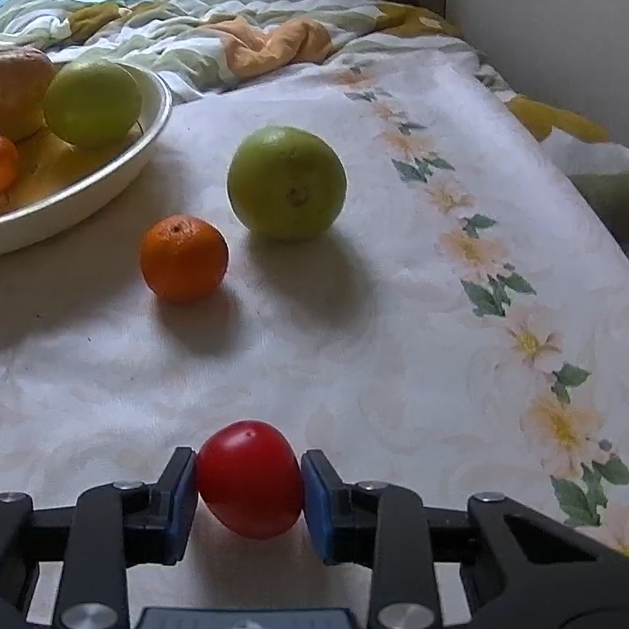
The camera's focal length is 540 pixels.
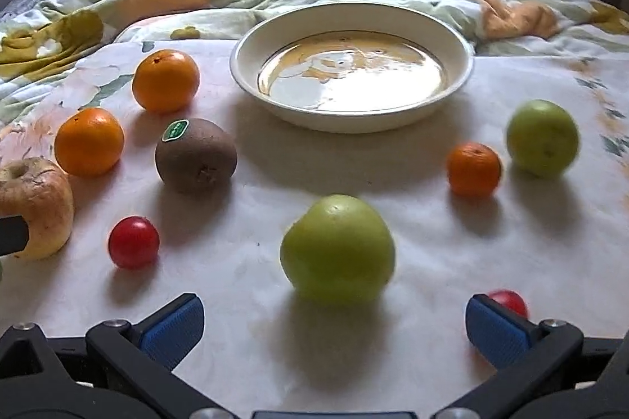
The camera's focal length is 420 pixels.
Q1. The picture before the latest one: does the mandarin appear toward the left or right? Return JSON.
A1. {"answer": "left"}

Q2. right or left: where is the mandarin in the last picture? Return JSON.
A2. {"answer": "right"}

